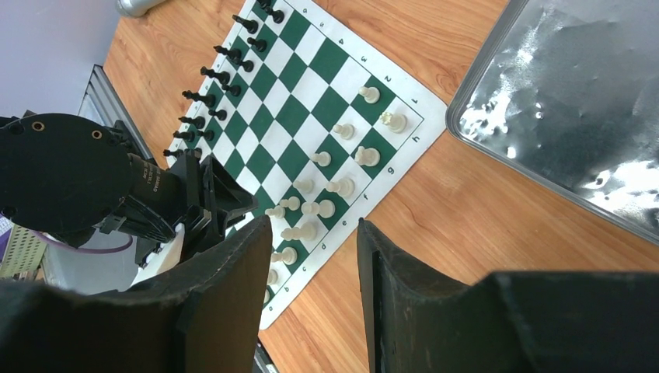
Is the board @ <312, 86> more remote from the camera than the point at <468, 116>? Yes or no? yes
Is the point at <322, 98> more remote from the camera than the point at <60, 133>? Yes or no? yes
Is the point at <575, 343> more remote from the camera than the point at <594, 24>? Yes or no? no
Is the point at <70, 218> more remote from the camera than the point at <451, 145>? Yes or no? no
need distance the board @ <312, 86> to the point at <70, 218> approx. 27.5 centimetres
